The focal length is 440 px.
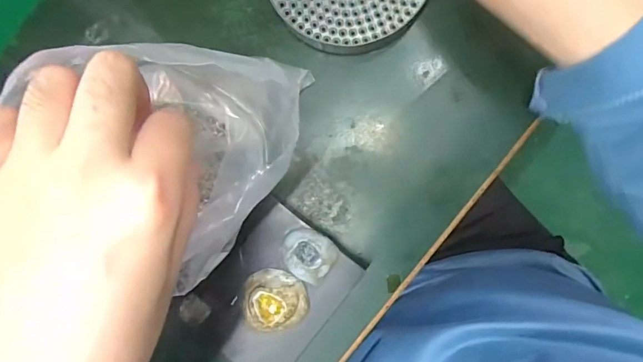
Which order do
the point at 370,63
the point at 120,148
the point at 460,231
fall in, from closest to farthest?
the point at 120,148
the point at 370,63
the point at 460,231

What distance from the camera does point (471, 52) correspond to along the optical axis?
0.30 meters

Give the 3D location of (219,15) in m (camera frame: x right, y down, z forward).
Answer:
(-0.074, -0.119, 0.315)

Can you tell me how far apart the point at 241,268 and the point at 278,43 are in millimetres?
159

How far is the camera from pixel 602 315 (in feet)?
0.98

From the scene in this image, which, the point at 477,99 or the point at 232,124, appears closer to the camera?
the point at 232,124

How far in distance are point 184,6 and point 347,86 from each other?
133 mm

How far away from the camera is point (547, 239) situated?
475 millimetres

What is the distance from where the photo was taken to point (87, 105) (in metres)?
0.15

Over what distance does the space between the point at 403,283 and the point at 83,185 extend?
0.23 metres

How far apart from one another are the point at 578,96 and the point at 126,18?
307mm

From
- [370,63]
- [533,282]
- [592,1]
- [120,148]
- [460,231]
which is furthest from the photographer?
[460,231]

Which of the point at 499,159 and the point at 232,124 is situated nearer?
the point at 232,124

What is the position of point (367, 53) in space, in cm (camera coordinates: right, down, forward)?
(3.2, -8.7, 29.9)

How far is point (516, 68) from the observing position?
0.29 metres

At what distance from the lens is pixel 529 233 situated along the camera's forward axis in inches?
18.96

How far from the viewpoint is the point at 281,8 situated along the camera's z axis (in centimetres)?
30.2

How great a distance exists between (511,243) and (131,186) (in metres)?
0.43

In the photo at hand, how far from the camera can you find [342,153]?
30.9 cm

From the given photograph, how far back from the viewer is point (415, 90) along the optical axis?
0.990 feet

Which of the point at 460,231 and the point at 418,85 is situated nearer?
the point at 418,85

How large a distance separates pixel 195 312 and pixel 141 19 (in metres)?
0.21

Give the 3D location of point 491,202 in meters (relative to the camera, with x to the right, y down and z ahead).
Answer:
(0.197, 0.026, 0.509)
